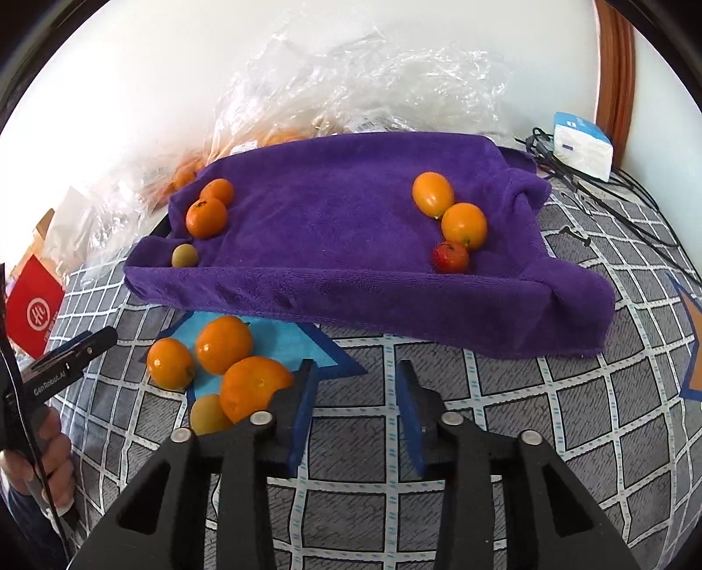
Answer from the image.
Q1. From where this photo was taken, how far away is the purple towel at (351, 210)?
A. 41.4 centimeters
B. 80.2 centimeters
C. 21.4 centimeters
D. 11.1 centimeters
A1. C

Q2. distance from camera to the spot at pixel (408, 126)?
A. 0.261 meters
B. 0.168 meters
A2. A

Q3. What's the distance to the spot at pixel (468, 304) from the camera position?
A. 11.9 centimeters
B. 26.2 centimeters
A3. A

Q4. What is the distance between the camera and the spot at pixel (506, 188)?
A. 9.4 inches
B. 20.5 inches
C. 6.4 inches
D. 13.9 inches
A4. C

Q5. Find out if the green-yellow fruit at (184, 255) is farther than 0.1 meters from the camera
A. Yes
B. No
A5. A

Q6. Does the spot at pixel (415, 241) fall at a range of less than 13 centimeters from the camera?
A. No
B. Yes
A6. A

